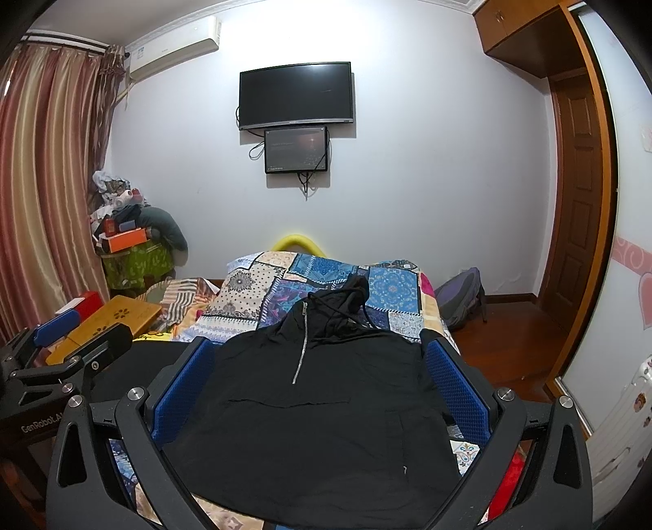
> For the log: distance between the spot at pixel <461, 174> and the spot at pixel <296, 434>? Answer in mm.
1740 mm
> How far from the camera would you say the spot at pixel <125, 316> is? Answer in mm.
769 mm
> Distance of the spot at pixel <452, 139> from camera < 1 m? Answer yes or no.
no
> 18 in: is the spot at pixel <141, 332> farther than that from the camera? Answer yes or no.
yes
